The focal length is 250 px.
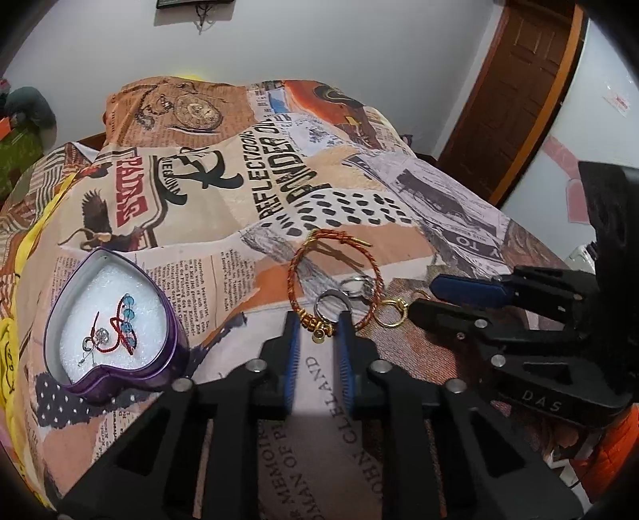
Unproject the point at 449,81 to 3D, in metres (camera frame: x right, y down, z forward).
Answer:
(1.051, -1.436, 1.396)

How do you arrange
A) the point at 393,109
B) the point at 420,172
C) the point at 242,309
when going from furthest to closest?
the point at 393,109
the point at 420,172
the point at 242,309

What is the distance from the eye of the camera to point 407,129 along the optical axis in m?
1.72

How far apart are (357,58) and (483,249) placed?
60.40 inches

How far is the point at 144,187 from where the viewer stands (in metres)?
0.21

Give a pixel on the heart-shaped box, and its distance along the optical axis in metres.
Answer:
(120, 320), 0.106 metres

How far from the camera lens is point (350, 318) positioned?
115mm

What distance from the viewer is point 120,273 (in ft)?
0.41

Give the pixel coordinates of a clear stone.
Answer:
(102, 335)

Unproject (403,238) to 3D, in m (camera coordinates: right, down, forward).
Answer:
(0.067, -0.016, 0.190)

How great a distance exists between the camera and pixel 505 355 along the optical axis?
0.08 meters

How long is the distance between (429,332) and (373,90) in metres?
1.73

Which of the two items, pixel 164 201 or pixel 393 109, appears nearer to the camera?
pixel 164 201

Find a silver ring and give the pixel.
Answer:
(330, 304)

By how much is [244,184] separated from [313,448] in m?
0.24

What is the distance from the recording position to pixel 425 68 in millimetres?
1273

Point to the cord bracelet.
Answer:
(333,275)

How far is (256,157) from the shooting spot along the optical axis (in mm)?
283

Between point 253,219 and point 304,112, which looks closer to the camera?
point 253,219

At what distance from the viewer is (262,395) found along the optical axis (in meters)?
0.07

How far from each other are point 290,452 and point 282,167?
10.78 inches
